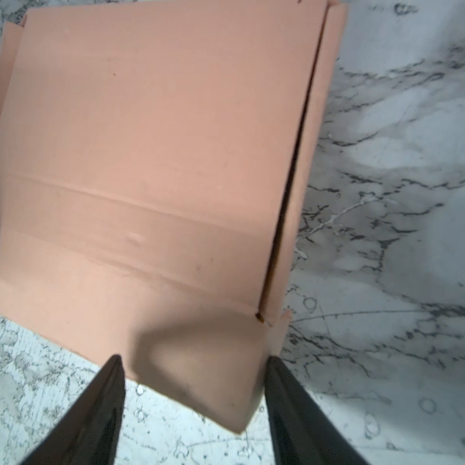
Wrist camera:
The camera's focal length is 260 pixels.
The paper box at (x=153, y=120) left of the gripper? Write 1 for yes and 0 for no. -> 1
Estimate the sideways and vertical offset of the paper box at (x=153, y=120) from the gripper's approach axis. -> Left by 1.5 centimeters, up by 7.5 centimeters.
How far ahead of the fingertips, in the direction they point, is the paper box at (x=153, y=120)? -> Approximately 4.6 centimeters.
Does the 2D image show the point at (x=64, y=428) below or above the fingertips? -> Below.
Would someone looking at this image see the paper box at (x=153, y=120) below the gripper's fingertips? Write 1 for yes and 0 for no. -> 0.
